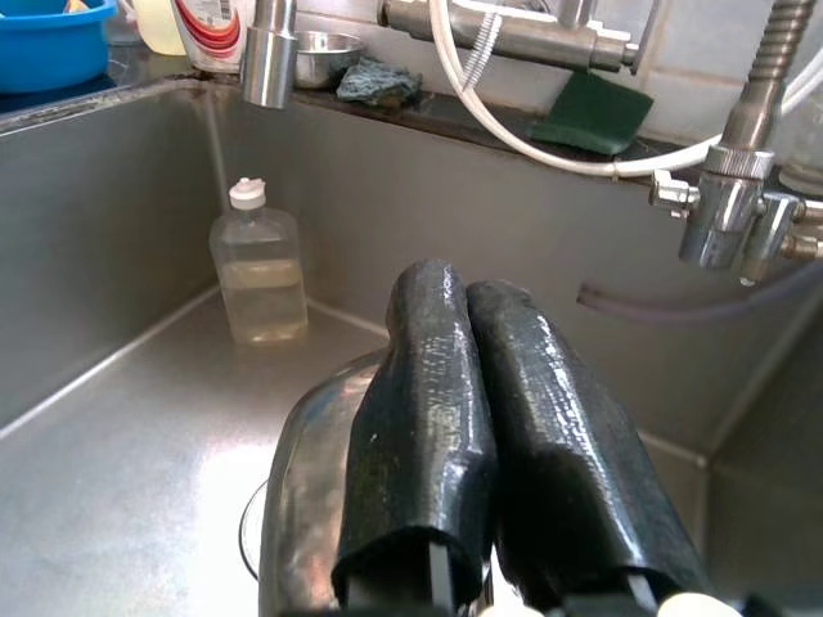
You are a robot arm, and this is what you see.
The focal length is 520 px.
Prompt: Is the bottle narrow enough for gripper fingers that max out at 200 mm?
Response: yes

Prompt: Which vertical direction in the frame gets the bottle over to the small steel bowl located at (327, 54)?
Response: up

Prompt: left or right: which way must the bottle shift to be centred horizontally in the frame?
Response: right

